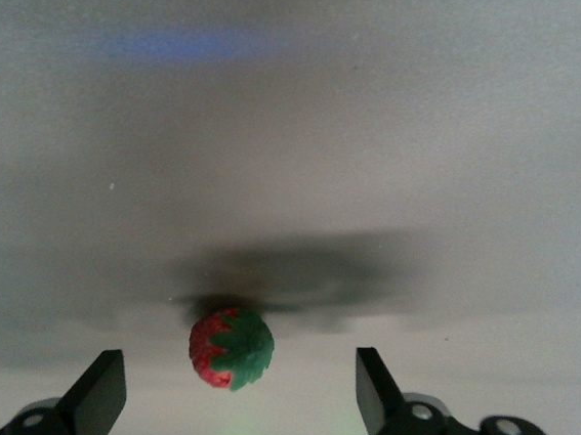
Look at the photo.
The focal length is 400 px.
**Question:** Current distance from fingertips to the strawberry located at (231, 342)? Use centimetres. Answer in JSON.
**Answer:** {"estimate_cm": 1.7}

